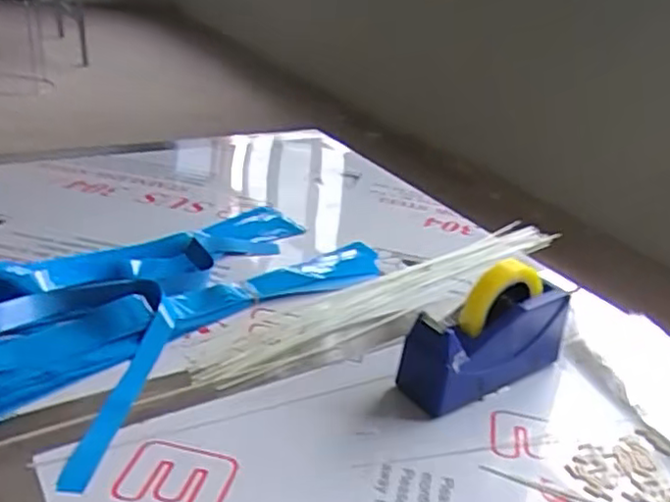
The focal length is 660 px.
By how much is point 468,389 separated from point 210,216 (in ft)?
1.934

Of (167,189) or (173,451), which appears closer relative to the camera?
(173,451)

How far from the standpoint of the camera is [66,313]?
0.783 metres

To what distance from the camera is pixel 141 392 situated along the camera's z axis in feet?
2.238

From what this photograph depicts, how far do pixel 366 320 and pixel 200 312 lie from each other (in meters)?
0.205

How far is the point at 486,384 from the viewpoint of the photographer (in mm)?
704

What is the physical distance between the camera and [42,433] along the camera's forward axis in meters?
0.627

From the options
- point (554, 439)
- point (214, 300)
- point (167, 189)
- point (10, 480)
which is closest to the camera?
point (10, 480)

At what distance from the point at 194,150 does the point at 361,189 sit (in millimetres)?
410

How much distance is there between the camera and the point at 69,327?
76.9cm

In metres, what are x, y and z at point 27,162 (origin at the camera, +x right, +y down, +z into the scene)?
(-0.557, -0.162, 1.250)

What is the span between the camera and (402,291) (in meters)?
0.899

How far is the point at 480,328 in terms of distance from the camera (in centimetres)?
69.0

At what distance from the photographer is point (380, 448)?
630 mm

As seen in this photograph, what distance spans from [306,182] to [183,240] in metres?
0.369

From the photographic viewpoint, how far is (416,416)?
26.91 inches

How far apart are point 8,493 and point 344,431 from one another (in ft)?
0.958

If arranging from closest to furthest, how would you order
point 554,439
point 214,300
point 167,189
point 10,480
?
point 10,480 → point 554,439 → point 214,300 → point 167,189

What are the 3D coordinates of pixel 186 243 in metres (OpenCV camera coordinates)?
(-0.202, -0.010, 0.926)

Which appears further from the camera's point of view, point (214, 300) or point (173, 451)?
point (214, 300)

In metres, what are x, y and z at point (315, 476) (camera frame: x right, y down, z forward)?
(-0.018, 0.209, 0.612)

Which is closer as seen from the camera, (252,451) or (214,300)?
(252,451)

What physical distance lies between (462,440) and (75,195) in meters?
0.830
